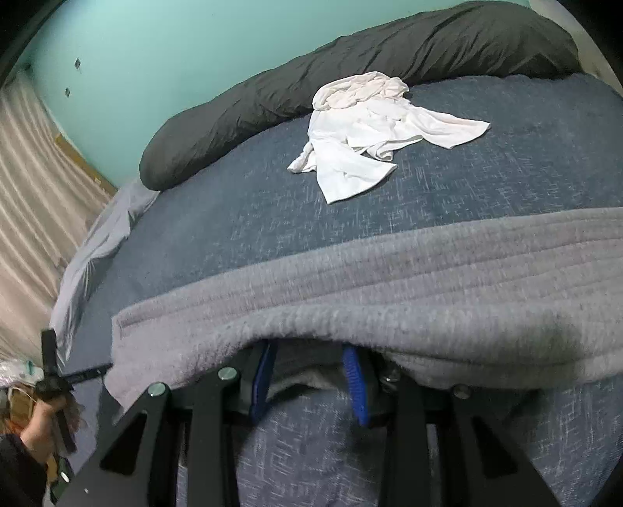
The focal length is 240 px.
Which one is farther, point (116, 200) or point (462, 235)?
point (116, 200)

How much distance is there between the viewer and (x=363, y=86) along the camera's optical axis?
45.6 centimetres

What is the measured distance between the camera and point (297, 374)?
0.165 meters

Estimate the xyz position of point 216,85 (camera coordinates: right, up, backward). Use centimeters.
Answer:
(-41.0, 79.3, -75.6)

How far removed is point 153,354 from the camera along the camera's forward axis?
0.264m

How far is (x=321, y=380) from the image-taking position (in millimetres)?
163

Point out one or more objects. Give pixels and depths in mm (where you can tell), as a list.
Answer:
- long dark duvet roll (311,70): 512 mm
- striped curtain (30,175)
- pale grey sheet (97,249)
- bedcover (233,203): 439 mm
- crumpled white garment (370,132): 360 mm

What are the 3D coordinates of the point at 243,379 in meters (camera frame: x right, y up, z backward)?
(-0.024, -0.039, -0.077)

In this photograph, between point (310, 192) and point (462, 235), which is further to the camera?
point (310, 192)

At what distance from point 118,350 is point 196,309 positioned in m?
0.222

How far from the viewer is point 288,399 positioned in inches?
6.79

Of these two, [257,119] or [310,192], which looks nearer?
[310,192]

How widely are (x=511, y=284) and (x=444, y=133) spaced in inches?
10.76

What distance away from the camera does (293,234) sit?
0.300m

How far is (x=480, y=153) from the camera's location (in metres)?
0.233

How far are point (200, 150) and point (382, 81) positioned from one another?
2.004 feet

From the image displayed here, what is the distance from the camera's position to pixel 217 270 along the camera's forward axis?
32.6 centimetres

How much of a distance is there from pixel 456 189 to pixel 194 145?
31.82 inches
